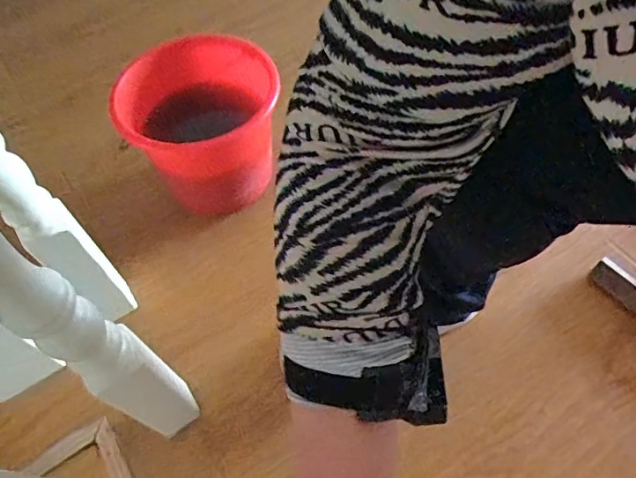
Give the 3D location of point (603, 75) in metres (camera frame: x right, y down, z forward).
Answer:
(0.098, -0.056, 0.173)

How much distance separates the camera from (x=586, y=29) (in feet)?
0.529

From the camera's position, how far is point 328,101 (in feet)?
0.848

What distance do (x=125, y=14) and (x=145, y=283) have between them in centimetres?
66.5

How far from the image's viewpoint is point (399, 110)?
23.9 cm

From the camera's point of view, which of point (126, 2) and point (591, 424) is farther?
point (126, 2)

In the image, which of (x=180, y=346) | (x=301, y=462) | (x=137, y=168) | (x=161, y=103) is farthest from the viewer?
(x=137, y=168)

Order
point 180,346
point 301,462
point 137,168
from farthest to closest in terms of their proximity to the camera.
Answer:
point 137,168 → point 180,346 → point 301,462

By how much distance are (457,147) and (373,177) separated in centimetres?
4.6

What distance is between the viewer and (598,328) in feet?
2.161

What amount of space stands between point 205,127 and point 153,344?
0.372 meters

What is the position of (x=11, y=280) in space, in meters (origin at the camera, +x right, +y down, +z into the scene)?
(-0.185, 0.025, 0.305)

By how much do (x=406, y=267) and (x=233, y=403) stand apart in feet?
1.321

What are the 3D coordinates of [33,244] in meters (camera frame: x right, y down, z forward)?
(-0.290, 0.006, 0.515)

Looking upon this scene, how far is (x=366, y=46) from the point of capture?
230 mm

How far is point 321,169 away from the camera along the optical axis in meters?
0.272

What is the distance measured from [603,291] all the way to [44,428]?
2.402 feet

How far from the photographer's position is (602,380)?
620 mm

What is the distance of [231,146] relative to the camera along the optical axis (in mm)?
630

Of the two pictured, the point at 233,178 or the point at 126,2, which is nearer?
the point at 233,178

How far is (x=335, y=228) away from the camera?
27.9 centimetres

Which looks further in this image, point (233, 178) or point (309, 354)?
point (233, 178)

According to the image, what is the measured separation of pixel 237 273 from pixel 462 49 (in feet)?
1.822
